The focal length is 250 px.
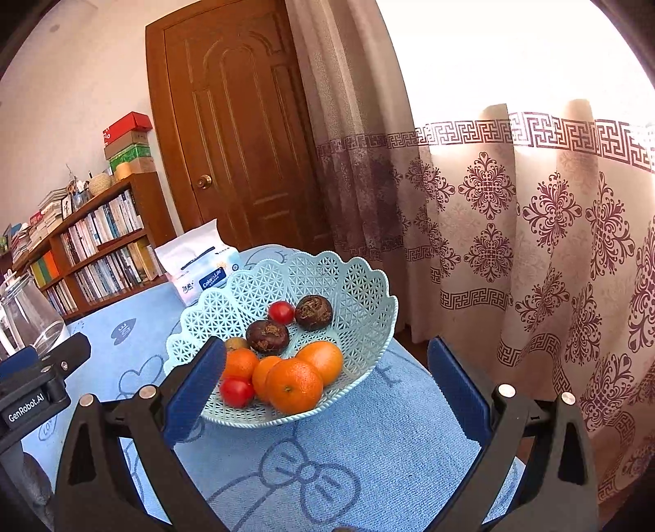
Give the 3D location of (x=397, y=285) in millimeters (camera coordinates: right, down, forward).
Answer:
(284, 69, 959)

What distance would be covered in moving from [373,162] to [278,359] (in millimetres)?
735

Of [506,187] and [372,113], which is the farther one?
[372,113]

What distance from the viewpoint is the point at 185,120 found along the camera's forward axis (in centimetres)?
96.2

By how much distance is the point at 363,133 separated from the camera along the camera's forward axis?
0.721 m

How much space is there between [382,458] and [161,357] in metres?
0.274

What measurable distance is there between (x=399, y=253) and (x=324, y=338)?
72.6cm

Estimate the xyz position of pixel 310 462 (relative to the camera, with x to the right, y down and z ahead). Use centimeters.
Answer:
(-1.0, 13.2, 13.4)

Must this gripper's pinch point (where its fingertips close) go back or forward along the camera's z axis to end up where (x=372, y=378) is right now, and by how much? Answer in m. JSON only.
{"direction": "forward", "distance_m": 0.061}

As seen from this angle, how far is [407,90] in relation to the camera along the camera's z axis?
0.489 meters

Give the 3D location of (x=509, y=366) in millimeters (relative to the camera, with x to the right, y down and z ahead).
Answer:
(360, 192, 368)

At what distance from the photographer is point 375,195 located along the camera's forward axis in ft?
2.644

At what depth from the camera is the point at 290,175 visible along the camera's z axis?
1.174 metres

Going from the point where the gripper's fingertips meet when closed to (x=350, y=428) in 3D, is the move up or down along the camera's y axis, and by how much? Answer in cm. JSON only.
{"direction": "down", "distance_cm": 7.9}

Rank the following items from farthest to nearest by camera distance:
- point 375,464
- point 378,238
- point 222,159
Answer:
point 222,159 → point 378,238 → point 375,464

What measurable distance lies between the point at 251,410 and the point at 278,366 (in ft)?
0.178

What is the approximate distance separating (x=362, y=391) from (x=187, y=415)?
0.147 meters

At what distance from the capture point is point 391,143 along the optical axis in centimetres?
70.2

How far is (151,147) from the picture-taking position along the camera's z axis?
0.973 metres

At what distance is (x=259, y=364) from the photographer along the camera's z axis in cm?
18.6

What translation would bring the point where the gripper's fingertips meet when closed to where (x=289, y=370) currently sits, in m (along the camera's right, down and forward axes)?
(-0.024, 0.028, 0.020)

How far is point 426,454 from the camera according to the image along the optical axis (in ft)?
0.391

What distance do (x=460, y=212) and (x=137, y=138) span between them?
1362mm

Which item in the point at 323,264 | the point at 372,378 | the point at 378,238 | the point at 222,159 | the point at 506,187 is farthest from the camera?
the point at 222,159

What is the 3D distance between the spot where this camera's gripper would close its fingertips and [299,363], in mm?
40

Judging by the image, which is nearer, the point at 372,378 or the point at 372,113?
the point at 372,378
